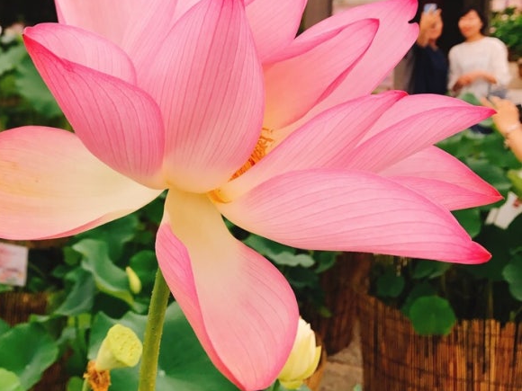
Tell me the distance between the camera and the pink petal at (351, 217). [centimeters] Digits only.
39.7
The pink petal at (351, 217) to the pink lotus flower at (224, 131), how far, in centimeters? Digits only.
6.2
How long is the pink petal at (351, 217) at its longest point, in centimeters? Digits only.
10.7
Between the large green lotus leaf at (175, 380) and the pink lotus flower at (224, 131), what's closest to the camera?
pink lotus flower
